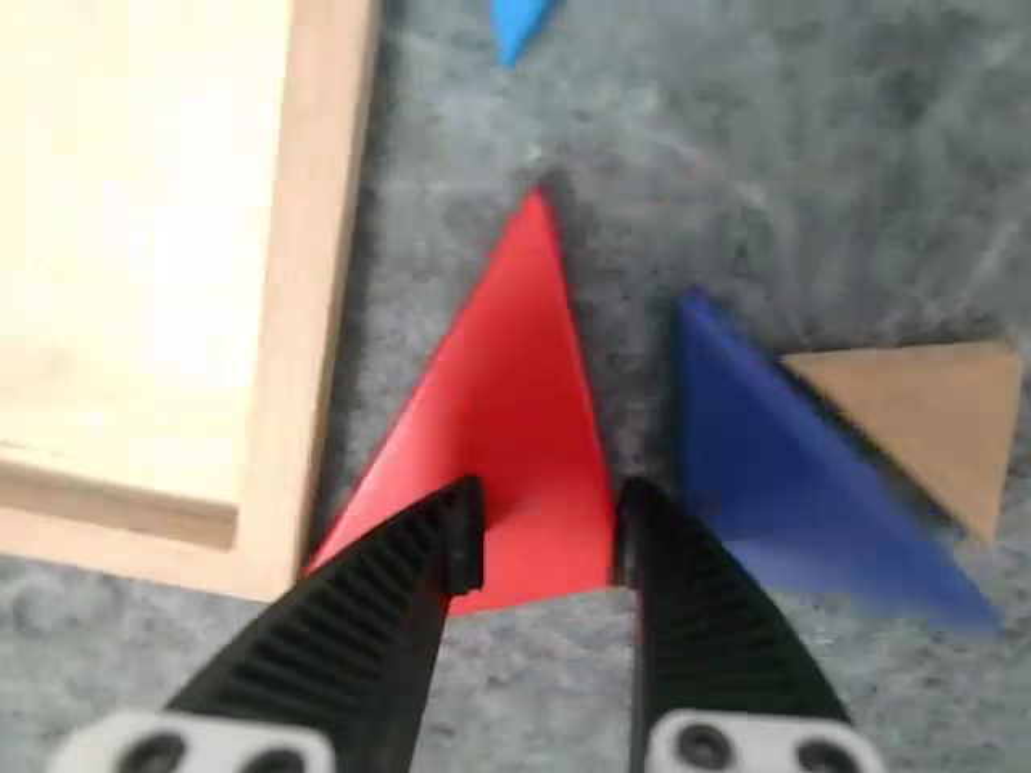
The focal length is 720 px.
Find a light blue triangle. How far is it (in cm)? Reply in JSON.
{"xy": [519, 24], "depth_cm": 9.3}
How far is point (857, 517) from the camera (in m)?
0.10
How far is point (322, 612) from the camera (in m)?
0.09
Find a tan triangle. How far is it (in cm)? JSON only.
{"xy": [928, 411], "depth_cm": 11.3}
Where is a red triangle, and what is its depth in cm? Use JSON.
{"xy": [508, 405], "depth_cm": 11.6}
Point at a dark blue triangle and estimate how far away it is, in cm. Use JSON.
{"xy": [790, 482], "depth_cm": 10.4}
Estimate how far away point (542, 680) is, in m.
0.14
